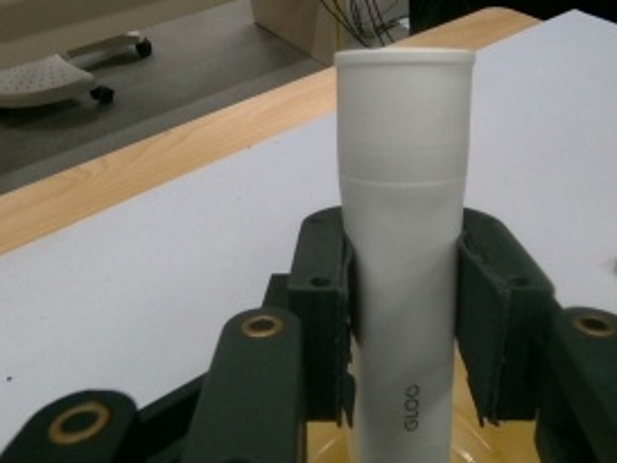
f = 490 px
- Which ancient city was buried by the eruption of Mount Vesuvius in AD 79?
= Pompeii was buried by the eruption of Mount Vesuvius in AD 79.
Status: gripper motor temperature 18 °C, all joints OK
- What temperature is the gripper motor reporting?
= The gripper motor is reporting 18 °C.
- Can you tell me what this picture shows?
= A dark two-fingered gripper is holding a pale cylindrical object upright over a table with a light surface and a wooden edge.
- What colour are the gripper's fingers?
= Black, or very dark green
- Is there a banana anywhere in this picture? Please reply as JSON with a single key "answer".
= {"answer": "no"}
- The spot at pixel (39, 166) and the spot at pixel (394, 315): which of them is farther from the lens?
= spot at pixel (39, 166)
